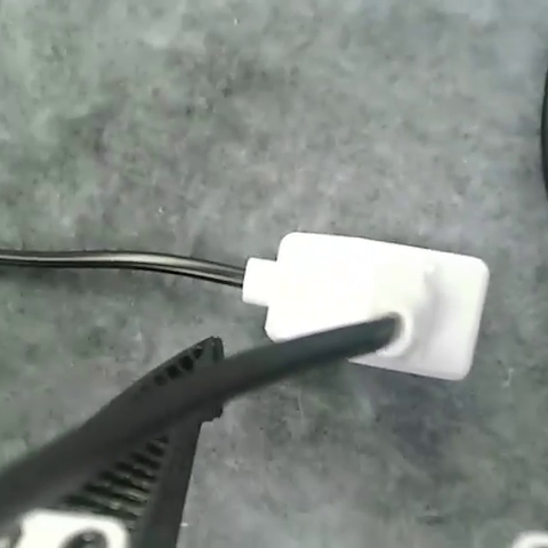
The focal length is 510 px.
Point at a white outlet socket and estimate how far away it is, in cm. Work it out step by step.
Position in the image: (378, 299)
Edges: (245, 279), (478, 321)
Size in the image = √((478 − 245)² + (321 − 279)²) = 237 px
Actual size ≈ 5.6 cm
Depth = focal length × actual size / size in the image = 510 × 5.6 / 237 = 12.1 cm
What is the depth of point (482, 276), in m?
0.12
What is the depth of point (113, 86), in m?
0.14
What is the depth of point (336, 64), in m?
0.15
